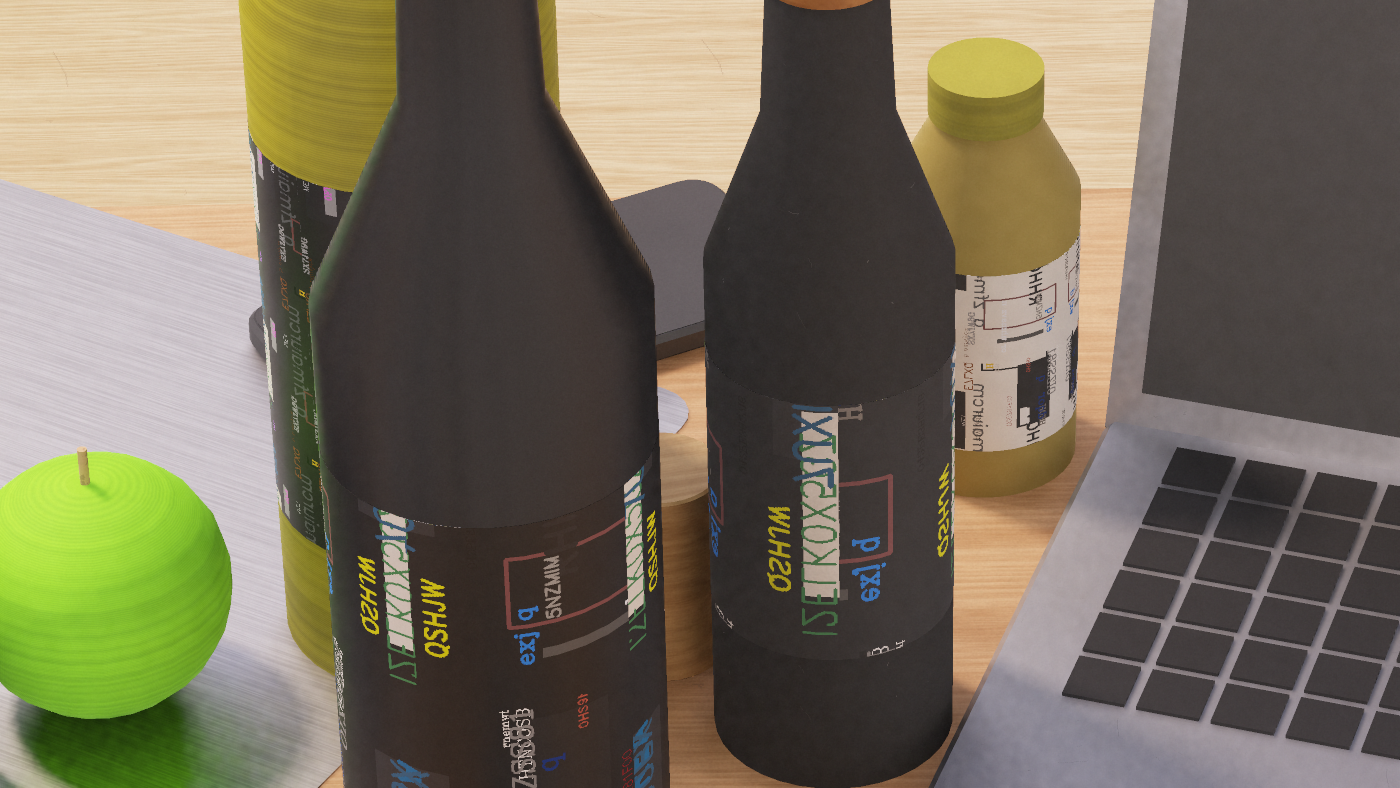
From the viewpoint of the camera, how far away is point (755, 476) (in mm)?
1317

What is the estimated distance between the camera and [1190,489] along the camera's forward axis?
1444 mm

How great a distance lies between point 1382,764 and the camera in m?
1.35

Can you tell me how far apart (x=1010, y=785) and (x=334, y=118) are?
23.1 centimetres

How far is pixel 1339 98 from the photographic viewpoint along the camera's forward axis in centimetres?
143.0

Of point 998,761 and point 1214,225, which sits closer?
point 998,761

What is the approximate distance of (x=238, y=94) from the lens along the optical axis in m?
3.23

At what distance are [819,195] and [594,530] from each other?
11.2 centimetres

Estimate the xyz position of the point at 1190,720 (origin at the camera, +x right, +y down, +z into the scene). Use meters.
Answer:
(0.121, 0.081, 1.363)

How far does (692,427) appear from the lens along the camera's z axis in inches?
58.78

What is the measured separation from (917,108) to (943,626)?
1863 mm

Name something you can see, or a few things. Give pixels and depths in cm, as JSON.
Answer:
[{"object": "bottle", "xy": [1006, 263], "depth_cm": 142.2}]

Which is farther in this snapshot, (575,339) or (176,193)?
(176,193)

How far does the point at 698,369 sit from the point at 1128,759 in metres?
0.22

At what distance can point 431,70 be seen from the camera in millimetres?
1163

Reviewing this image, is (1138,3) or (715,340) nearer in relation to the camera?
(715,340)

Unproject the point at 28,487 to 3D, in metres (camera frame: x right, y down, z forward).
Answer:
(-0.167, 0.023, 1.370)

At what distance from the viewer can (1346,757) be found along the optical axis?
1.35 meters
